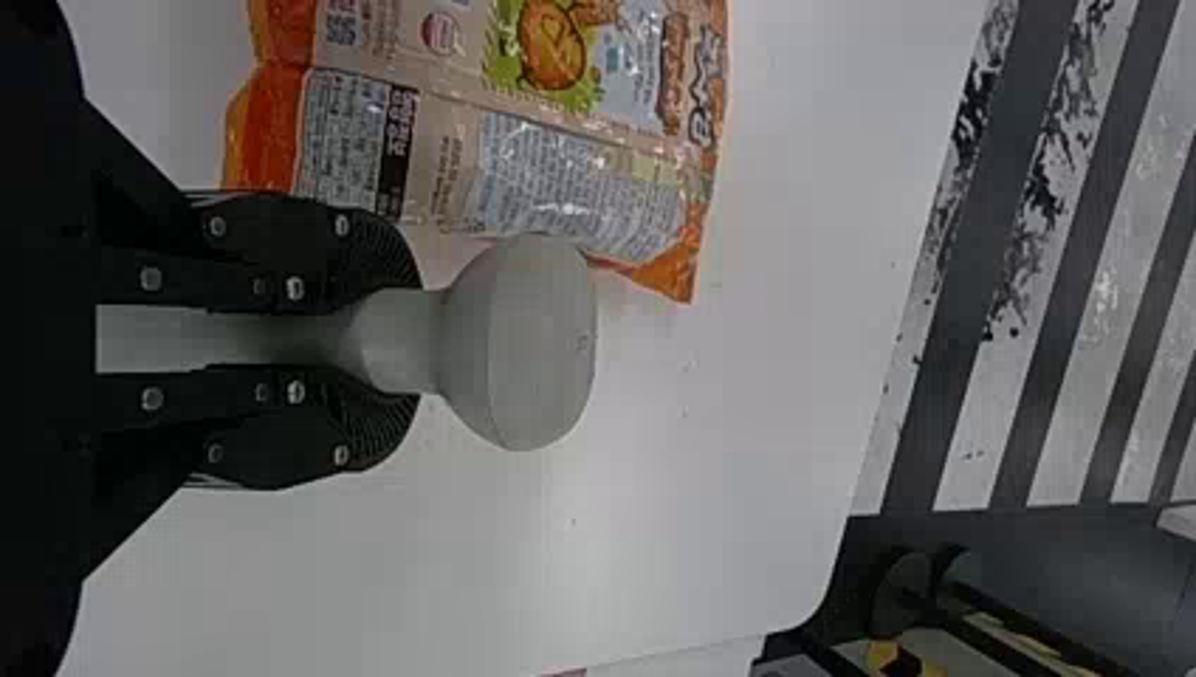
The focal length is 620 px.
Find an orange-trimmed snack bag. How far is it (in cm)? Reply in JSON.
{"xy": [492, 119], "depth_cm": 24.1}
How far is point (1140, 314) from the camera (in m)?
2.791
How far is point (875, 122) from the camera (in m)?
0.455
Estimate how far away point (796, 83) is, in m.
0.408
